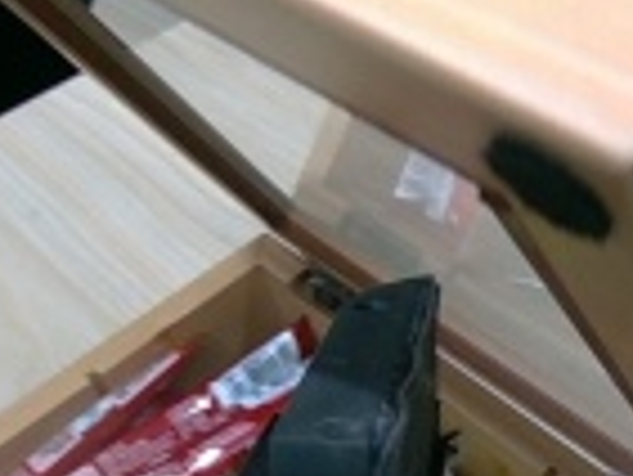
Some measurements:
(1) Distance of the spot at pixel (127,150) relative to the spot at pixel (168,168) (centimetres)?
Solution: ~3.0 cm.
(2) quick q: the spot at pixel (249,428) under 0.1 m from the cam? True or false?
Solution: False.
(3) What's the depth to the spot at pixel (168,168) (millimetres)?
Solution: ~535 mm.
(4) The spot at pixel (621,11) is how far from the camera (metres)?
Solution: ~0.061 m.
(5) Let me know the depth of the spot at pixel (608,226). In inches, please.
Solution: ~2.6 in.
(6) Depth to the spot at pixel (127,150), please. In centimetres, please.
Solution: ~55.2 cm.
